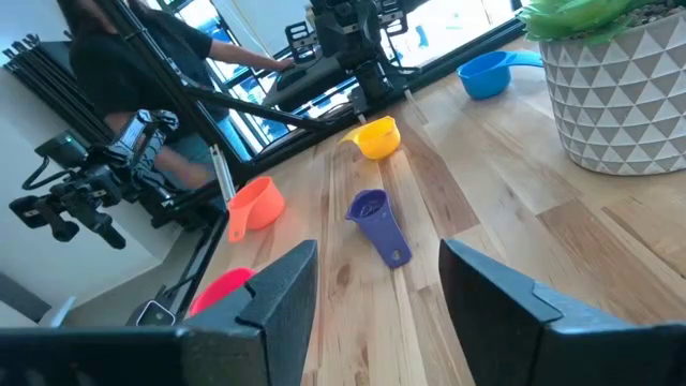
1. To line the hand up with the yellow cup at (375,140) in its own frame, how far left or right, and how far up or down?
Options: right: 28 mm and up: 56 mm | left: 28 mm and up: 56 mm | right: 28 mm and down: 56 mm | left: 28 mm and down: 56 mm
right: 28 mm and down: 56 mm
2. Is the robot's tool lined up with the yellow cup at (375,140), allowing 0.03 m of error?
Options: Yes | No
No
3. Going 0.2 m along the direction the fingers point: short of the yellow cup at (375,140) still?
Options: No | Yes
Yes
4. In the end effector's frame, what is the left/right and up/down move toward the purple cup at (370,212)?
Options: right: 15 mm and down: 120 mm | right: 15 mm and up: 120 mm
right: 15 mm and down: 120 mm
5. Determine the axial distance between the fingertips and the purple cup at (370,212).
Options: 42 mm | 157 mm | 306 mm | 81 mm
306 mm
